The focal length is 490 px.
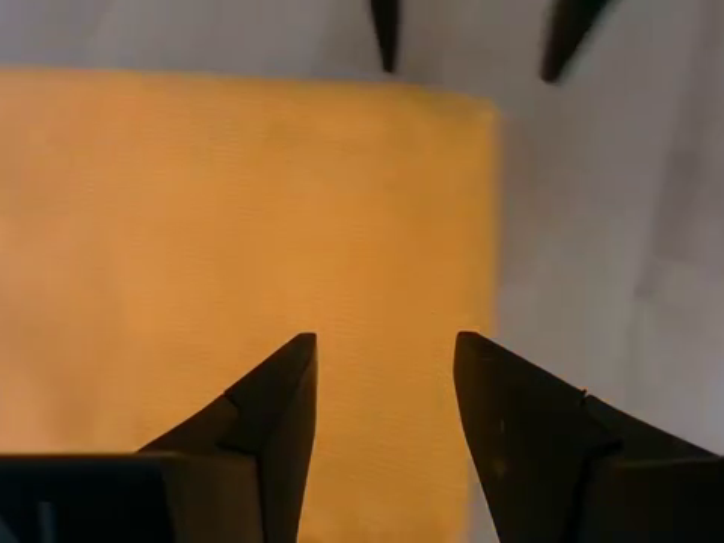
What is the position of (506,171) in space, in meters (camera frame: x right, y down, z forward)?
(0.055, -0.038, 0.190)

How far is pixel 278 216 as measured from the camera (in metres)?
0.172

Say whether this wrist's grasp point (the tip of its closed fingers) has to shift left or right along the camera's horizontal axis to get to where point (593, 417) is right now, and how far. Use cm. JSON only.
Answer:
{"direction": "right", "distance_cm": 2.7}

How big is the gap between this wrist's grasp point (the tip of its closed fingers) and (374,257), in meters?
0.065

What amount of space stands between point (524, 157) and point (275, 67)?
0.348 ft

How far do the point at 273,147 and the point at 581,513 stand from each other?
0.494 ft

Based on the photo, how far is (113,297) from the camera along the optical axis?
0.172 metres

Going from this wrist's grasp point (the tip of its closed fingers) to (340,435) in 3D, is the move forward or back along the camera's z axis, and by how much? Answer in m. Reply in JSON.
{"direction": "forward", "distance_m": 0.050}

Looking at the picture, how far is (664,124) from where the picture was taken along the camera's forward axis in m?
0.195

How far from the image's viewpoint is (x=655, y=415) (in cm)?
17.1

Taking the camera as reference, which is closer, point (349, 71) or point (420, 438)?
point (420, 438)

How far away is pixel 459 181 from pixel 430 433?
0.087 meters

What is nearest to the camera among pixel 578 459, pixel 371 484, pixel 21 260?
pixel 578 459

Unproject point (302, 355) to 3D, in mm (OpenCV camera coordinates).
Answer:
(-11, 16, 92)

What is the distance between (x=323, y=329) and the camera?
0.542 ft

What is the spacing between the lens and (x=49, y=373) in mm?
170

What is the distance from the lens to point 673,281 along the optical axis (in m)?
0.181

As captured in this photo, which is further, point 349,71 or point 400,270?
point 349,71

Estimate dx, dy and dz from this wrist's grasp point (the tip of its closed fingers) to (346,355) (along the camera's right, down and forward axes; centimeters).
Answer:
(-1.0, 0.8, 5.4)

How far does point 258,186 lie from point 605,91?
14.2 centimetres

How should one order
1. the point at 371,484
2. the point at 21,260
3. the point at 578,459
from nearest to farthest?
the point at 578,459 < the point at 371,484 < the point at 21,260

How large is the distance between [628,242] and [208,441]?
174 millimetres

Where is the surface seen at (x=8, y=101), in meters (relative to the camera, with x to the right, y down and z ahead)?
(-0.147, -0.070, 0.194)

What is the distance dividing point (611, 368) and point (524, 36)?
13.5 centimetres

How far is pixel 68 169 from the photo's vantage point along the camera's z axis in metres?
0.186

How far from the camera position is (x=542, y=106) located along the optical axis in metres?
0.196

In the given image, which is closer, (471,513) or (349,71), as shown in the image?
(471,513)
